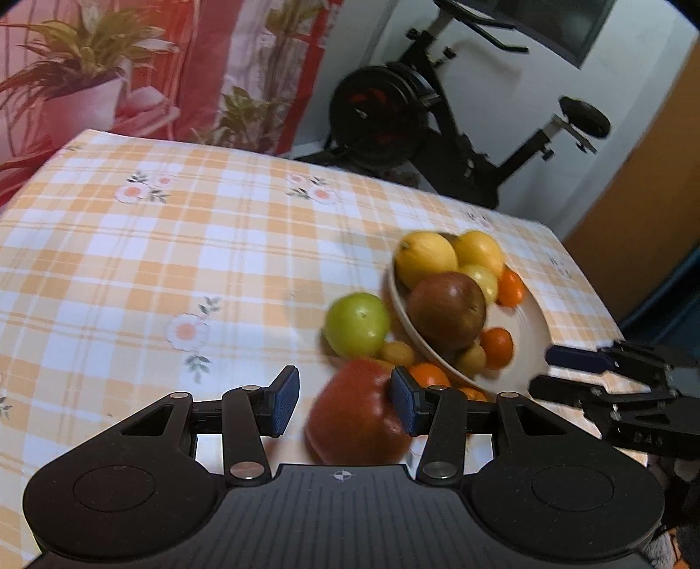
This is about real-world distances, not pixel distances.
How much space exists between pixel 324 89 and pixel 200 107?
953 millimetres

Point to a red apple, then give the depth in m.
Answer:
(356,417), 0.142 m

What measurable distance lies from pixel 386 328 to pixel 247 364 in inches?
3.83

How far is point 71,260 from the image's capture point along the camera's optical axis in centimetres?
19.7

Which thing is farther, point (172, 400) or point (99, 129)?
point (99, 129)

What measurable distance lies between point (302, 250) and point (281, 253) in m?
0.021

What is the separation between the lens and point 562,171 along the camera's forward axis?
1089 mm

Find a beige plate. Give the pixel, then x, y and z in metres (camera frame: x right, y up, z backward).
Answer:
(531, 324), at (0.209, -0.030, -0.318)

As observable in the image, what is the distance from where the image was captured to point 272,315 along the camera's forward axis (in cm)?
23.8

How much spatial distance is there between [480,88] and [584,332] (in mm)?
1241

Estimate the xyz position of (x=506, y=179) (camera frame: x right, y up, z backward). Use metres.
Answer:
(0.603, 0.433, -1.043)

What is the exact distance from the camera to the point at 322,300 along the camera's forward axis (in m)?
0.263

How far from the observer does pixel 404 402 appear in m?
0.120

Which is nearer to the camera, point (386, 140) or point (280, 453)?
point (280, 453)

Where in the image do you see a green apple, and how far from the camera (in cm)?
(356, 325), 21.0 cm

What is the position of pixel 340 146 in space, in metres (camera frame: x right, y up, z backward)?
(-0.012, 0.676, -1.366)

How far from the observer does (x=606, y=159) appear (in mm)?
926

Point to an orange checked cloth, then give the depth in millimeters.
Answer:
[152,262], 228 millimeters

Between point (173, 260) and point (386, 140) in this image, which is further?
point (386, 140)

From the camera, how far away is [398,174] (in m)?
1.446

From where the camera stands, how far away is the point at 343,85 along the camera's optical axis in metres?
1.206
